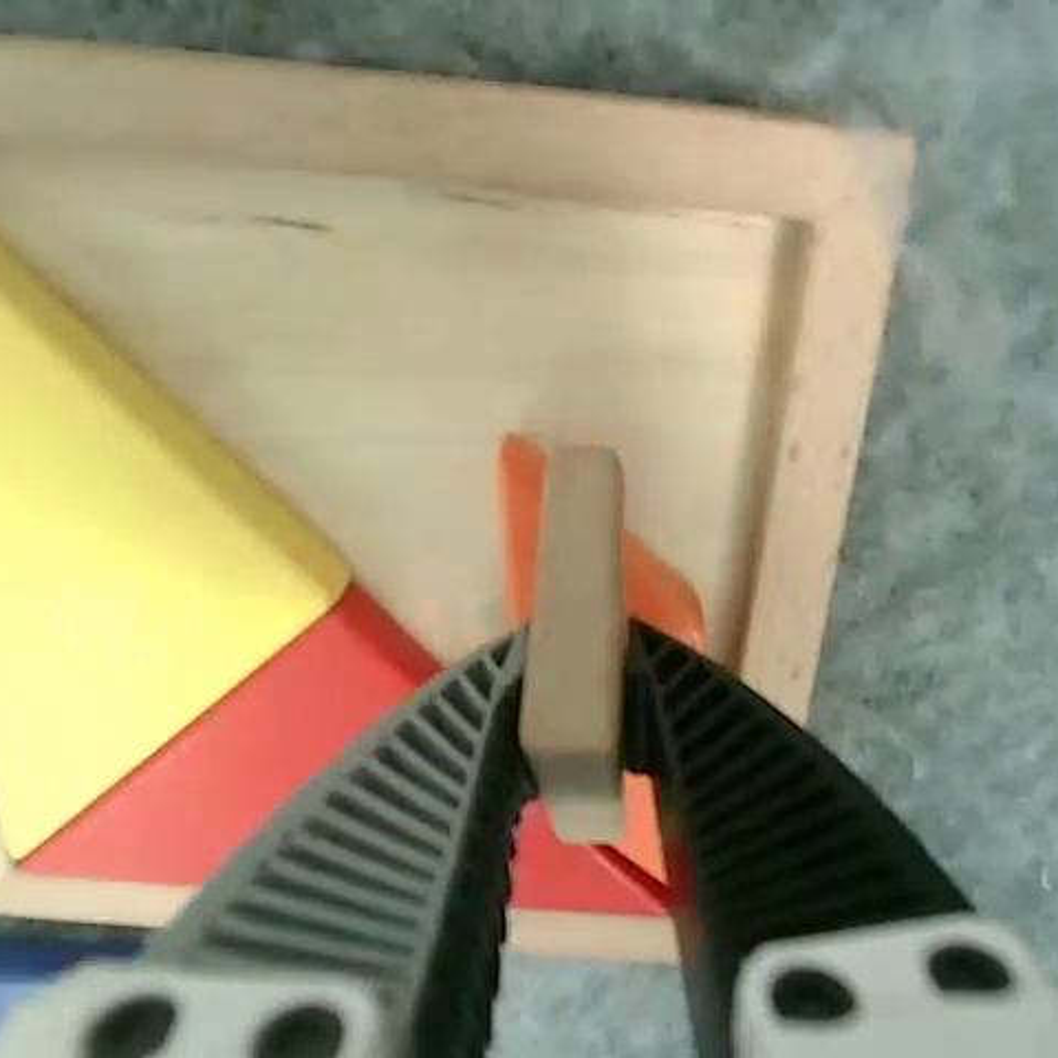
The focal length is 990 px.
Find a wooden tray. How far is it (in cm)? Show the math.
Pixel: (380, 274)
Edges: (85, 312), (861, 428)
Size in the image = sqrt((861 - 85)**2 + (428 - 312)**2) = 785 px
Actual size ~ 9.4 cm
Distance from the camera = focal length * actual size / size in the image = 990 * 9.4 / 785 = 11.9 cm
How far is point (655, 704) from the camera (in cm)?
11.1
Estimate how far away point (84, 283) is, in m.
0.117
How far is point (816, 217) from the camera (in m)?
0.113
